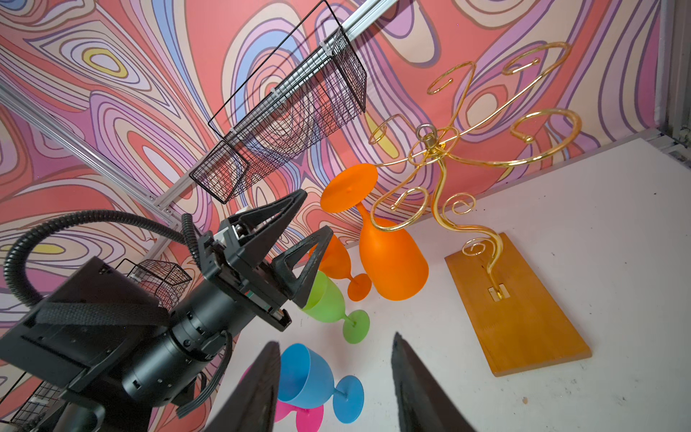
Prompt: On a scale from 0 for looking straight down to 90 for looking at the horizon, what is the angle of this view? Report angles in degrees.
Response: 59 deg.

